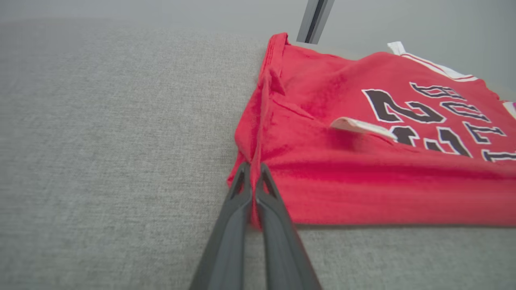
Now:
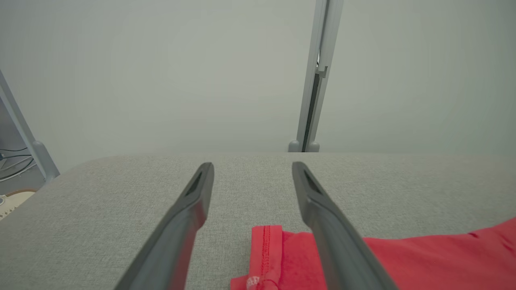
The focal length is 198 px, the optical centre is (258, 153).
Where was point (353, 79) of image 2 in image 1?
out of view
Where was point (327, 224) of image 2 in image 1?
on the gripper
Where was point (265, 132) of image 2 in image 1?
[260, 27]
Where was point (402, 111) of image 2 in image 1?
[422, 25]
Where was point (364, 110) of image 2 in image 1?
[381, 16]
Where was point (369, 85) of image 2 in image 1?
out of view
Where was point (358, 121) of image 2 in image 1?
[371, 29]
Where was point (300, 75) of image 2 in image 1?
out of view
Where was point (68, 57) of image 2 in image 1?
out of view
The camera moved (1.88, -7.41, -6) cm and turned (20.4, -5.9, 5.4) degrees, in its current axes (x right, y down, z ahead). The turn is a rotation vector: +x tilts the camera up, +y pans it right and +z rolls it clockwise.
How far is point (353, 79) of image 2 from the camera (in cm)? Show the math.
Same point in image 1: out of view, so can't triangulate
Depth ≈ 63.7 cm
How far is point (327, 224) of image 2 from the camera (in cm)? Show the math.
Same point in image 1: it moves with the camera, so can't triangulate
Depth ≈ 7.0 cm
